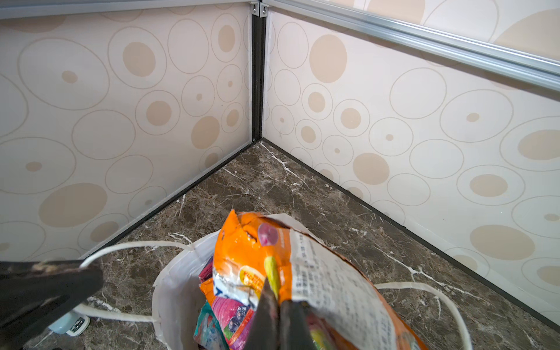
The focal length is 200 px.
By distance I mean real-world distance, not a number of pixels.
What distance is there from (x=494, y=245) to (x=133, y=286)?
855mm

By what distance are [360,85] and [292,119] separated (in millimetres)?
246

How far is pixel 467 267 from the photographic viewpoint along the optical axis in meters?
0.550

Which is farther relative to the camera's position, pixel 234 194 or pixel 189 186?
pixel 189 186

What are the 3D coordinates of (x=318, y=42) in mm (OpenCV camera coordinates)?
(99, -313, 500)

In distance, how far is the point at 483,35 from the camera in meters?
0.330

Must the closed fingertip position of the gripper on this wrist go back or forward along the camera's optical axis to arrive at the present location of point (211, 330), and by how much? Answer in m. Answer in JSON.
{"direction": "forward", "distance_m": 0.110}

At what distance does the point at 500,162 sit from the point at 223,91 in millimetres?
684

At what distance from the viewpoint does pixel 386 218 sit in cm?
60.4

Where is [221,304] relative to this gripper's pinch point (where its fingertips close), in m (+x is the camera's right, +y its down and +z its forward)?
(-0.062, 0.084, 0.119)

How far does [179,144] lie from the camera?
556mm

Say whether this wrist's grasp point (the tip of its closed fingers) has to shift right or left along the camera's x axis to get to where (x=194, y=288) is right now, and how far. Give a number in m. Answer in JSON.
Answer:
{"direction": "left", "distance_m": 0.105}

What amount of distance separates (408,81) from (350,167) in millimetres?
273

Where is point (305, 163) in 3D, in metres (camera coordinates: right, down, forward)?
(0.098, -0.033, 0.746)

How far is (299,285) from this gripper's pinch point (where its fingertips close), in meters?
0.020

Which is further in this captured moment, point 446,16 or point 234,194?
point 234,194

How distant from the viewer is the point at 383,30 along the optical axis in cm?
39.0

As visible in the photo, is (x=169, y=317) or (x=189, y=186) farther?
(x=189, y=186)

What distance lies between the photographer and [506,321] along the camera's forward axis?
1.491ft

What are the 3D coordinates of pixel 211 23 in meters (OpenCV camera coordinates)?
(-0.161, -0.332, 0.465)

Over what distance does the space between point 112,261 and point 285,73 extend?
25.20 inches

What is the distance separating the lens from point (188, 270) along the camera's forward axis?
9.25 inches

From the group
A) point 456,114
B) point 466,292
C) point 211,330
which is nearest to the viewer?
point 211,330

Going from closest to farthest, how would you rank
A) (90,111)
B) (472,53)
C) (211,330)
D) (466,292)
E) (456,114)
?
(211,330)
(472,53)
(90,111)
(456,114)
(466,292)

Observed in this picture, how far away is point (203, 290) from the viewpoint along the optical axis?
23.0 centimetres

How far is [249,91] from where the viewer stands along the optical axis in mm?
682

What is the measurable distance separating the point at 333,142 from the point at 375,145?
126 mm
